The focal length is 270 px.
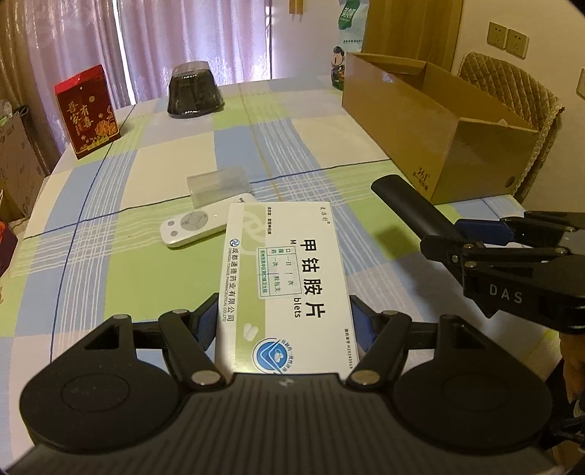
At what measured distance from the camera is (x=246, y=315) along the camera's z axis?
0.423 feet

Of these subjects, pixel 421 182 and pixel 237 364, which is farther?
pixel 421 182

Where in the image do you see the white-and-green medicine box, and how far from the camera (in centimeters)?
(283, 288), 13.9 centimeters

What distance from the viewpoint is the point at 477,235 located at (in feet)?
0.570

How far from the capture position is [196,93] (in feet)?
1.588

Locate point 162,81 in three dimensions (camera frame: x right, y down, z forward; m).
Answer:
(-0.682, -0.833, 1.221)

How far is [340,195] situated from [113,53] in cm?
145.9

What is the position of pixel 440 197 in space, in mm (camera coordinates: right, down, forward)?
(203, -47, 317)

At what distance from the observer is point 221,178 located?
0.329 m

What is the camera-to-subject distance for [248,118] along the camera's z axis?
0.491 metres

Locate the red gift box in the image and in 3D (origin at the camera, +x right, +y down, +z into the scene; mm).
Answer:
(88,111), at (-373, -229, 375)

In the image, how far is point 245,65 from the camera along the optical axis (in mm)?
1313

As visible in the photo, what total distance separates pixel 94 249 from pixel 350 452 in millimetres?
338

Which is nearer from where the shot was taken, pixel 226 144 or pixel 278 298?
pixel 278 298

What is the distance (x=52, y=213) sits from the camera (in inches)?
12.34

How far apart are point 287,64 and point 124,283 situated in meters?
1.270

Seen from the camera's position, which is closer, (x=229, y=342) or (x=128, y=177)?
(x=229, y=342)

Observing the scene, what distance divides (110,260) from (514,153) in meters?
0.551

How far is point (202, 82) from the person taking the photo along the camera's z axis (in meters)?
0.480
